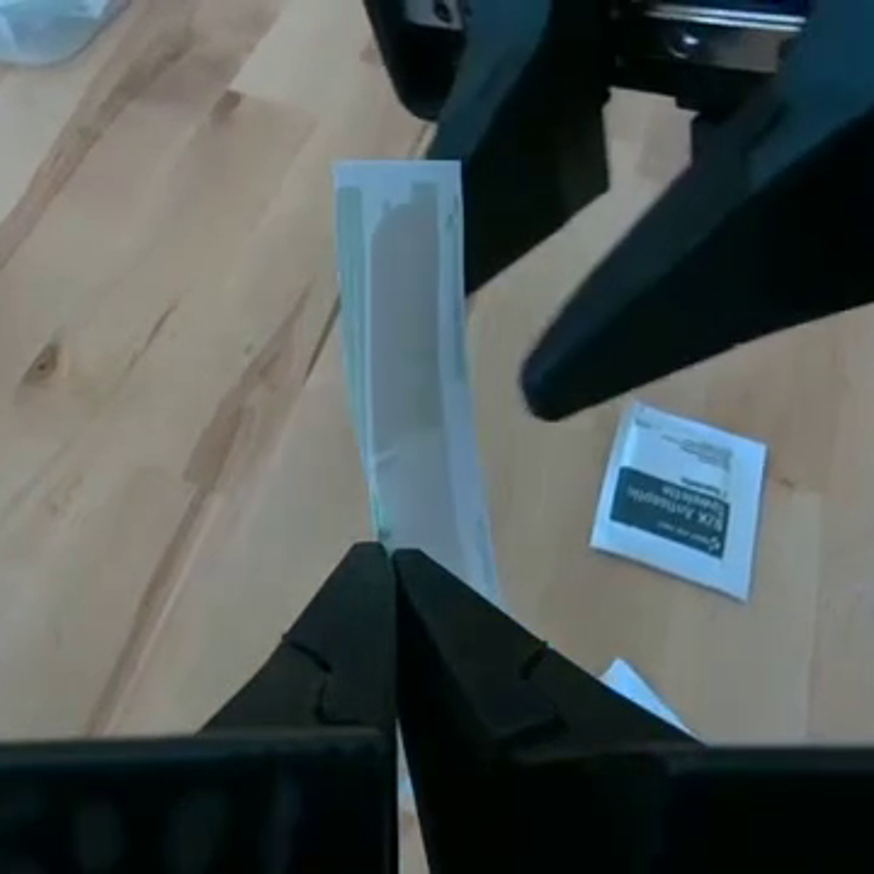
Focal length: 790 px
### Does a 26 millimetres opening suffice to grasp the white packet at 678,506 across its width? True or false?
False

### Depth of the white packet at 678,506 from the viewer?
251 millimetres

